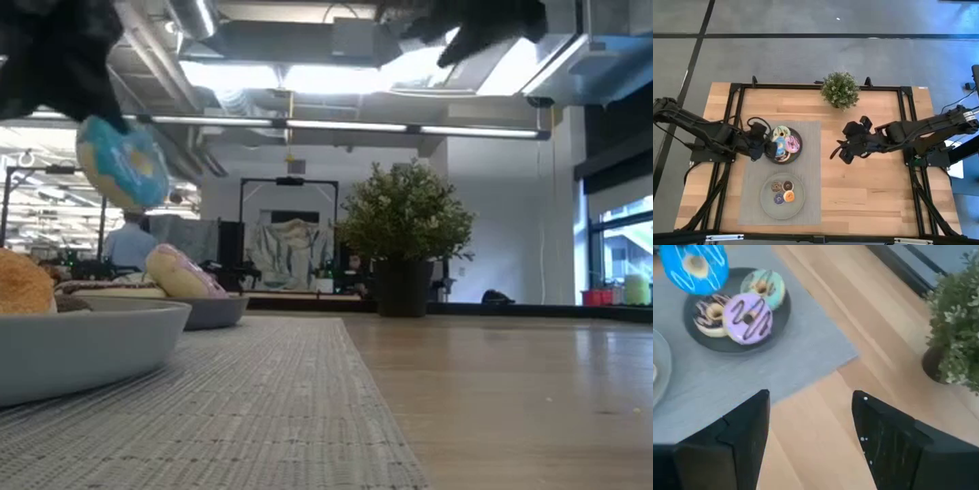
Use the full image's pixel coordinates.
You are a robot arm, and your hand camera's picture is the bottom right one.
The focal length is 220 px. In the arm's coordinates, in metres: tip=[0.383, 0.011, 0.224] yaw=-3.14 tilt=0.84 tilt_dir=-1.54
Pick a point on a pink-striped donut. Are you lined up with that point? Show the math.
Pink-striped donut: pixel (747, 316)
Spot straight below the gripper: (804, 454)
Error right in the image ≈ -0.092 m
Error up in the image ≈ 0.205 m
Image right, in the arm's axes = (cos(yaw), sin(yaw)) = (cos(-3.14), sin(-3.14)) = (-1.000, -0.002)
Image up, in the arm's axes = (-sin(yaw), cos(yaw)) = (0.002, -1.000)
Move = error right · image right + error up · image up = -0.092 · (-1.000, -0.002) + 0.205 · (0.002, -1.000) = (0.092, -0.205) m
New position = tip + move = (0.383, 0.011) + (0.092, -0.205) = (0.475, -0.194) m
Length of the move = √(0.092² + (-0.205)²) = 0.225 m
Lined up (within 0.02 m)? 0.225 ≥ 0.02, so no
